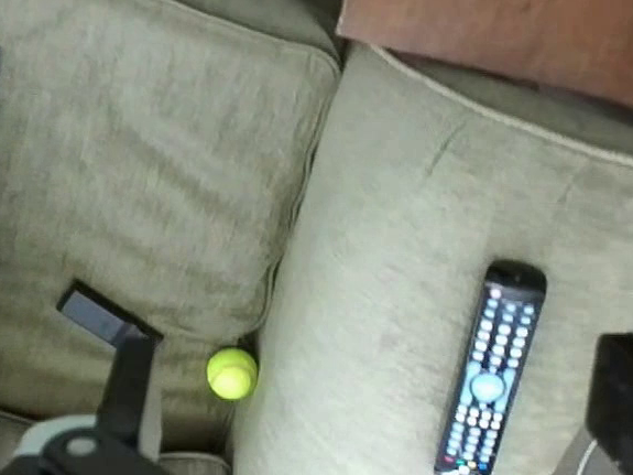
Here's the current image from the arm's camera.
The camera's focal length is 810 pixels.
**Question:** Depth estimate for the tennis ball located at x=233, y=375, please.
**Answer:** 99.6cm

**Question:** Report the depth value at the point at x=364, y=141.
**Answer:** 78.4cm

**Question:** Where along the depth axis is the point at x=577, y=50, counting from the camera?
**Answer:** 74.5cm

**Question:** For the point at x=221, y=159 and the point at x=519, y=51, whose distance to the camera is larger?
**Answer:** the point at x=221, y=159

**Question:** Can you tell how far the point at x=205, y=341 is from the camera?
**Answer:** 101.0cm

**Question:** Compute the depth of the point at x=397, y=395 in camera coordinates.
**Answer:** 74.2cm

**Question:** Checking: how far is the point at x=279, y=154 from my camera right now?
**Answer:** 93.0cm

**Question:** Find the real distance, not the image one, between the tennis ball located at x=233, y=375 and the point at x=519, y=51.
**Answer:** 50.4cm

